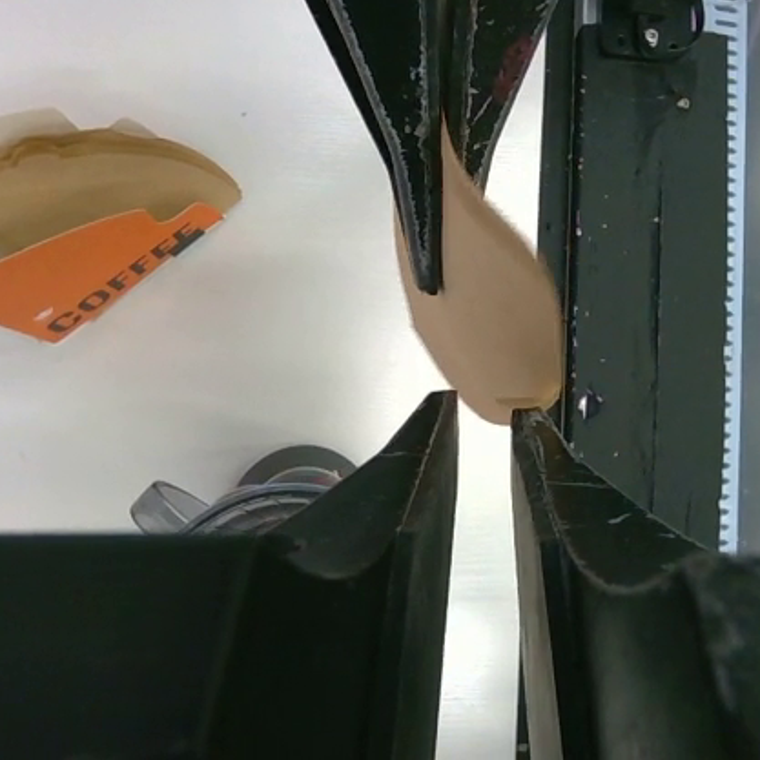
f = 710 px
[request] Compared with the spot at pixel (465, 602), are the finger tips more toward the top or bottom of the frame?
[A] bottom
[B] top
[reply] B
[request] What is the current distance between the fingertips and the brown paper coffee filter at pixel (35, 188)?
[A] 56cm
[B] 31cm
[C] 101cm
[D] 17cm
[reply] B
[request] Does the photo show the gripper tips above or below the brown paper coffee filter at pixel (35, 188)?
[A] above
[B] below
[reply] B
